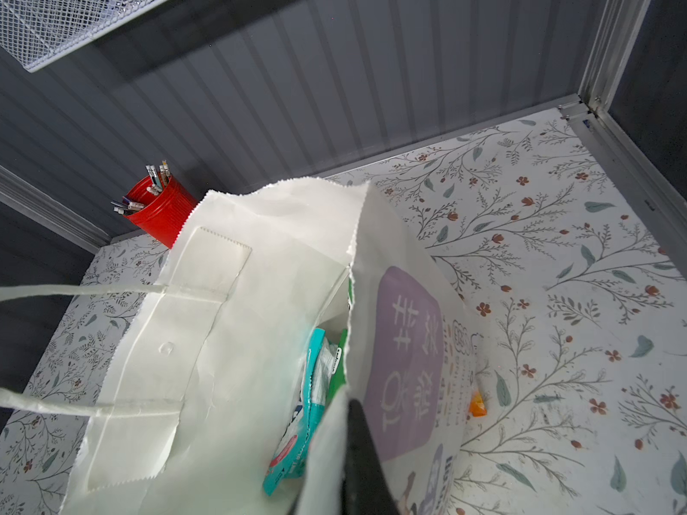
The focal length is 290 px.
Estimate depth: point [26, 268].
67.1 centimeters
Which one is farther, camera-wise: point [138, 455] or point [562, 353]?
point [562, 353]
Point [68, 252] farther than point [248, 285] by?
53.3 centimeters
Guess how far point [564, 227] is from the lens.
39.1 centimeters
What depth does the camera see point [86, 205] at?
73.5 centimeters
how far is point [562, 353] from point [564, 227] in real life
16.5 centimeters
